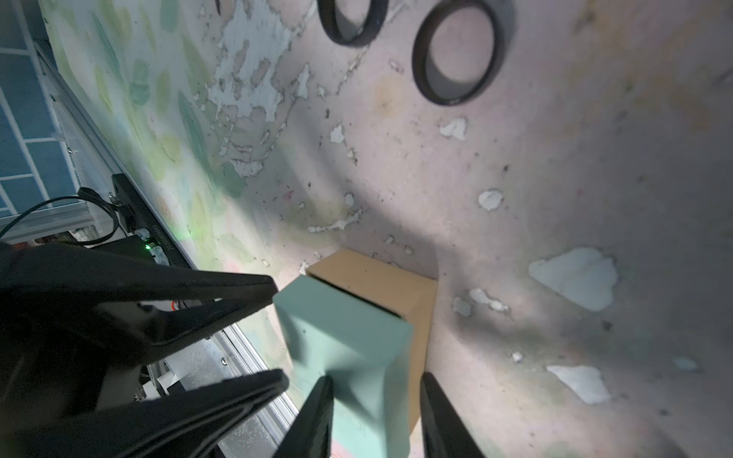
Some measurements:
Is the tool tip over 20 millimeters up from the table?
Yes.
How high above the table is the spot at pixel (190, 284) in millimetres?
58 millimeters.
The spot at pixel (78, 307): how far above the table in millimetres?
86 millimeters.
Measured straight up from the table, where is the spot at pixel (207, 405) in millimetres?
73 millimeters.
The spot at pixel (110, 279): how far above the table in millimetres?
76 millimeters.
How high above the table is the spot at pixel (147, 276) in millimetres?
68 millimeters.
